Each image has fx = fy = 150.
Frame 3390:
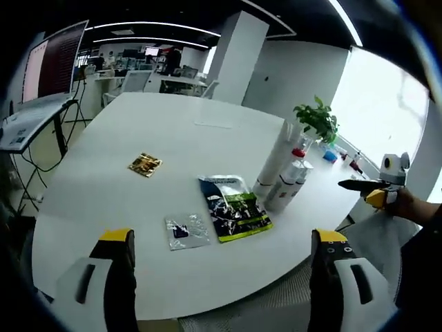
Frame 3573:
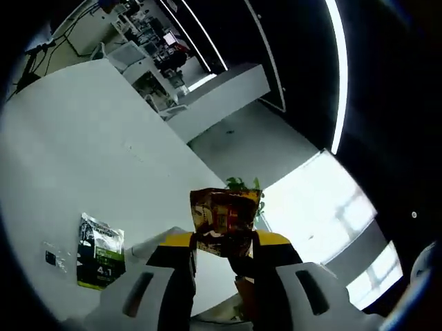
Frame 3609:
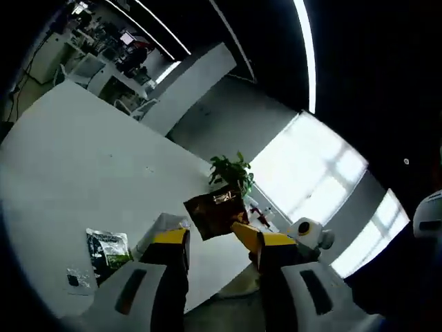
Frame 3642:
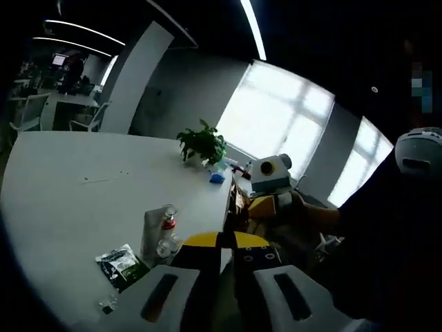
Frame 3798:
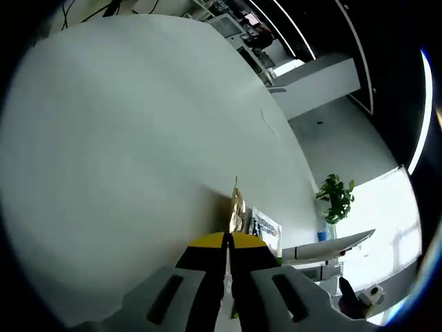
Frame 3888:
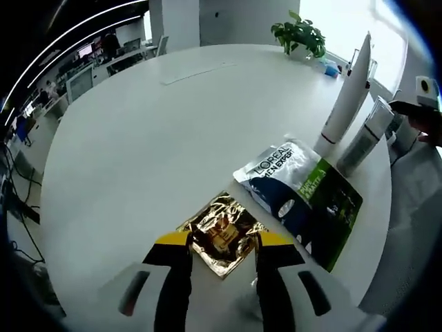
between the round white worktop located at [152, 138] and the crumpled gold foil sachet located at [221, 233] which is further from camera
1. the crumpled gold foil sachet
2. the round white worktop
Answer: 2
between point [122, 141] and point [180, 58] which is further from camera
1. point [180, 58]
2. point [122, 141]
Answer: 1
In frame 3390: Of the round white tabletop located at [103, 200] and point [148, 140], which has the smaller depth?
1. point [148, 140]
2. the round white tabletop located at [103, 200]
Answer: 2
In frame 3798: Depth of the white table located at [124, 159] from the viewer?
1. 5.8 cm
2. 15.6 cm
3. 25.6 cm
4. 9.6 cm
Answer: 4
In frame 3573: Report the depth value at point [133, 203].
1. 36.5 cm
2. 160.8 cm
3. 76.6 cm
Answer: 1
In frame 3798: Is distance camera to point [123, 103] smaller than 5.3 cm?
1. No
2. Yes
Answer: 1
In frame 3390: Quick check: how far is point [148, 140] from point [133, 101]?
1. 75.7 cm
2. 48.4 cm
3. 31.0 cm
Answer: 2
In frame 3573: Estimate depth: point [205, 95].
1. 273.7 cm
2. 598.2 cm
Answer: 1
